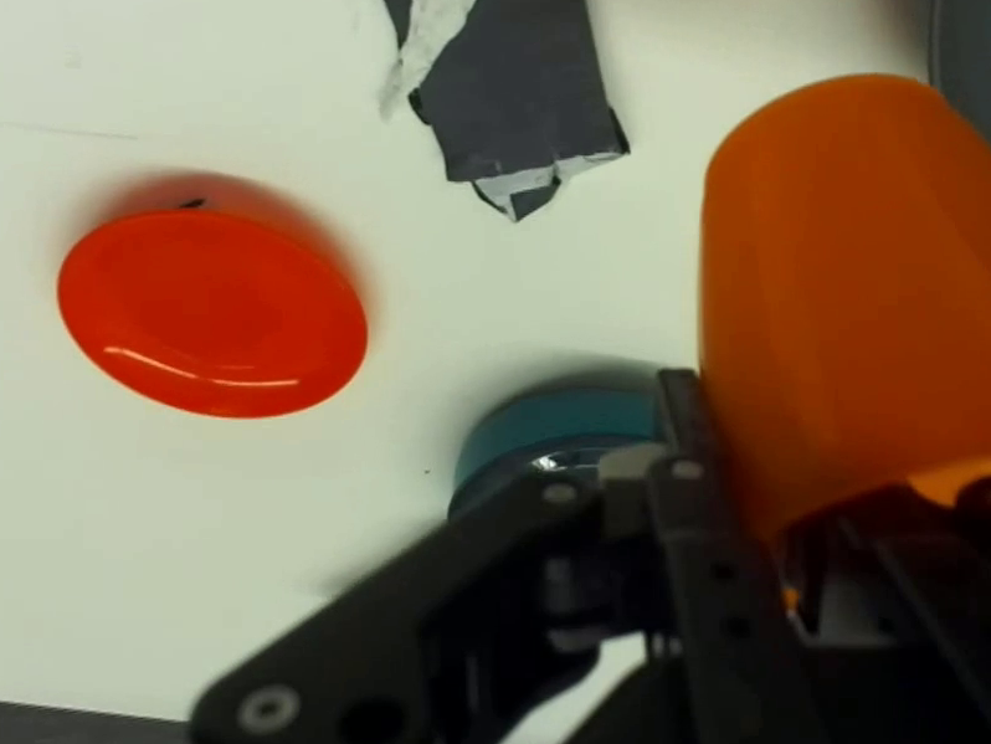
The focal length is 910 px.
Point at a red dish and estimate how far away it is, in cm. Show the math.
Pixel: (210, 318)
Endpoints: (57, 281), (367, 344)
Span in the image = sqrt((367 - 57)**2 + (344 - 281)**2) = 316 px
Physical span ~ 9.5 cm
Distance = focal length * physical span / span in the image = 910 * 9.5 / 316 = 27.4 cm
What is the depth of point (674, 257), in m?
0.291
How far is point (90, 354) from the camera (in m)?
0.302
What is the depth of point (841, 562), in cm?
11.1
